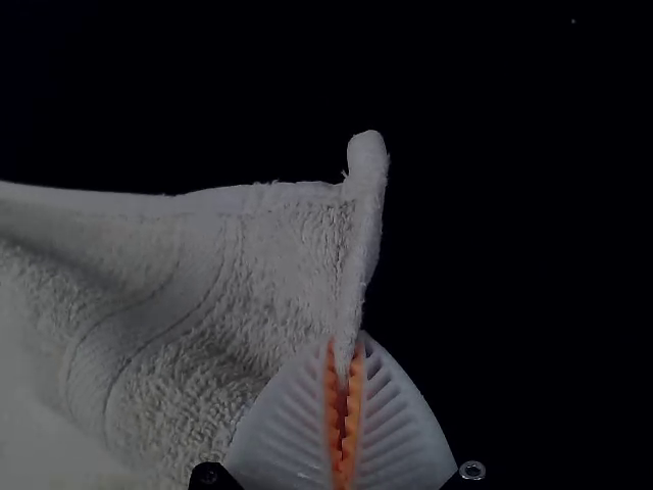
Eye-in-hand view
Estimate the real-world distance between the surface at column 388, row 407 and the surface at column 390, row 410. Answer in cm.
=> 0.1 centimetres.
How much is the distance from the surface at column 142, row 256 to the surface at column 389, row 384, in cm?
=> 10.2 centimetres.
At what distance from the camera does the surface at column 388, row 407 appear, in cm?
=> 10.2 centimetres.
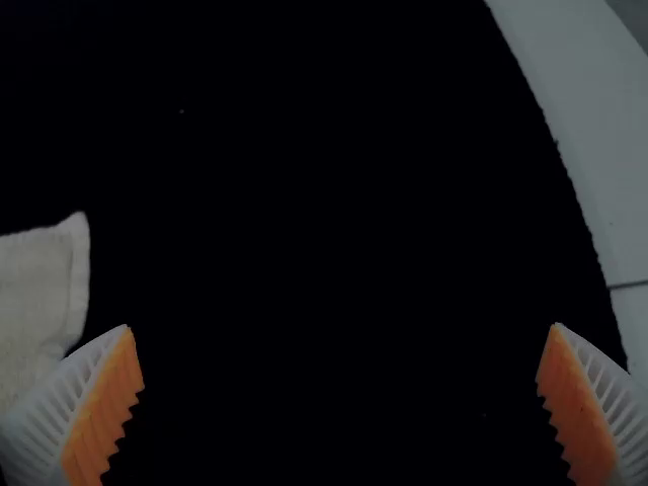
Estimate the real-world distance between the surface at column 572, row 38 and the surface at column 616, row 252. Answer in cm.
=> 24.5 centimetres.
How much is the distance from the surface at column 525, row 77 to the surface at column 11, row 290, in cm?
=> 40.8 centimetres.
At what distance from the camera does the surface at column 572, row 38 appear, in cm?
=> 45.3 centimetres.
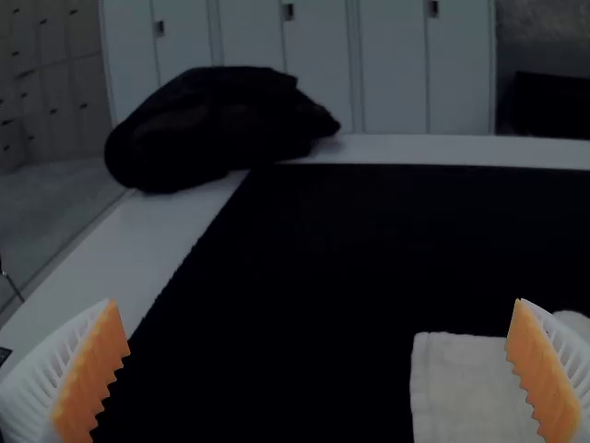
Estimate the real-world distance between the surface at column 127, row 63 and the surface at column 17, row 250. Answer in cm.
=> 174.8 centimetres.
How much is the distance from the surface at column 176, row 16 to the surface at column 384, row 65, in cm?
=> 156.0 centimetres.
At what distance from the camera does the surface at column 127, row 63 appear, in cm?
=> 349.2 centimetres.
